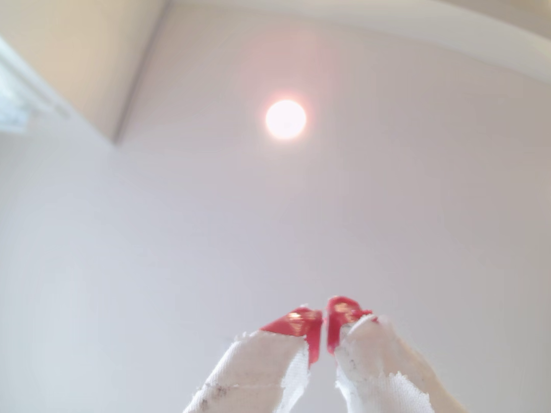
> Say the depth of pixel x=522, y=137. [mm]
It's roughly 612 millimeters from the lens.
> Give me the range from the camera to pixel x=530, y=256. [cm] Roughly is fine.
That's 58 centimeters.
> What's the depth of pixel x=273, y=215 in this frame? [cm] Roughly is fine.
Its depth is about 62 centimeters.
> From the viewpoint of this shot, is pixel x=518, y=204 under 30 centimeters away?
No
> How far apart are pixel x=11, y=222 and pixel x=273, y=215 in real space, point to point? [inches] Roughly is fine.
Looks like 16 inches.
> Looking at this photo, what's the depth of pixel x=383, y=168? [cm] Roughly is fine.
Pixel x=383, y=168 sits about 62 centimeters away.
